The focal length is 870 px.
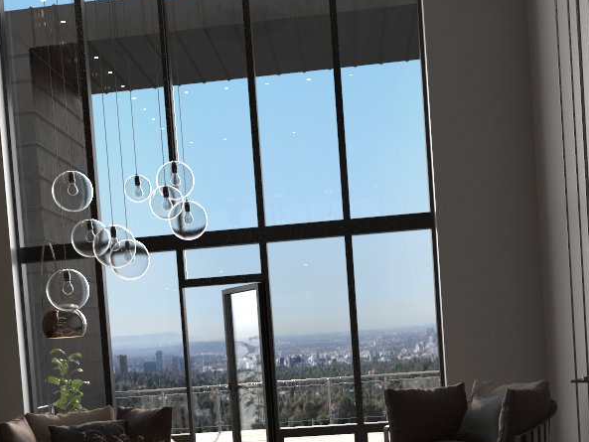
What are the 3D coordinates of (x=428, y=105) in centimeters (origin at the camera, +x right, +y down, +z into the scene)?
(129, -108, 882)

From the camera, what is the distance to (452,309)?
8477 mm

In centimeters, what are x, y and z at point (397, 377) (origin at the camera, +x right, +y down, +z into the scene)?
(105, 157, 869)

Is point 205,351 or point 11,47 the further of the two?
point 205,351

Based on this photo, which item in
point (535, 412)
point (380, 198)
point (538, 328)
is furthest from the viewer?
point (380, 198)

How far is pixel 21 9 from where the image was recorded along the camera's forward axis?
946cm

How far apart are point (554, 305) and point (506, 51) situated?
2491mm

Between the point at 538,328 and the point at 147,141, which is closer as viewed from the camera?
the point at 538,328

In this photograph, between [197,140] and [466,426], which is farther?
[197,140]

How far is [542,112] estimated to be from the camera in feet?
27.1

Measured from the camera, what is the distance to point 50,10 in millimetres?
9437

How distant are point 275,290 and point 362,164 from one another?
152cm

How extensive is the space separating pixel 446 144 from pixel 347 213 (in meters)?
1.14

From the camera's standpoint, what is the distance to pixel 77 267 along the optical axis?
29.8 ft

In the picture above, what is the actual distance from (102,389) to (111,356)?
37 cm

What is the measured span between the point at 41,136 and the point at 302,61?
2.80 m

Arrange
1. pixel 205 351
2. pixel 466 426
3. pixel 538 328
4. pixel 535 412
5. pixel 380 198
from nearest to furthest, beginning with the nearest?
pixel 535 412 → pixel 466 426 → pixel 538 328 → pixel 380 198 → pixel 205 351

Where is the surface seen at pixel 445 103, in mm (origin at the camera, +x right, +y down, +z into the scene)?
(1439, -1089, 8746)

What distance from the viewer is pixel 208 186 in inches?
358

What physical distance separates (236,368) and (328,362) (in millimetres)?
1164

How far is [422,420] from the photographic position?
7.18 meters

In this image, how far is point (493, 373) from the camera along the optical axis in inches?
329

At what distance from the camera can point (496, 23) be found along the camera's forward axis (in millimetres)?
8810
